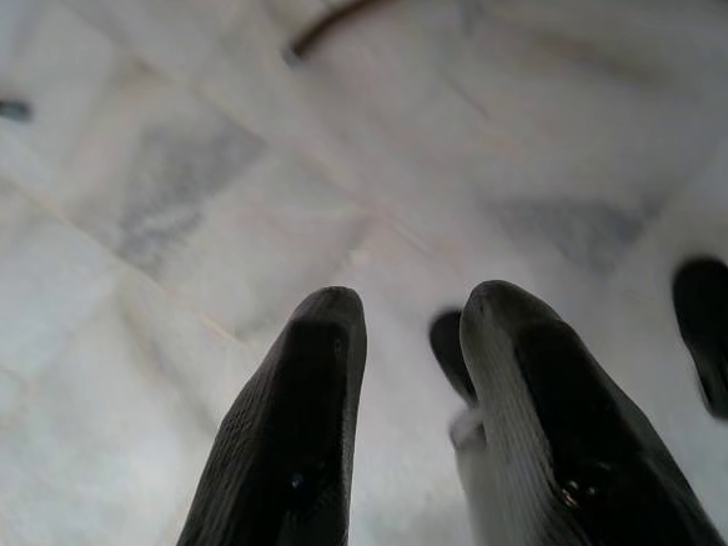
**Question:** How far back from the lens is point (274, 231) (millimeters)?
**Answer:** 692 mm

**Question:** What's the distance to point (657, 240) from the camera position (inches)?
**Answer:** 24 in

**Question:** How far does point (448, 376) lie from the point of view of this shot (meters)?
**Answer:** 0.65 m

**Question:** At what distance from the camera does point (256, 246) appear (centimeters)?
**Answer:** 70 cm

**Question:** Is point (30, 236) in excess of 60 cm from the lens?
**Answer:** yes

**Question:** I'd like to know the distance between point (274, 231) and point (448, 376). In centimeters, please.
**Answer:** 30 cm

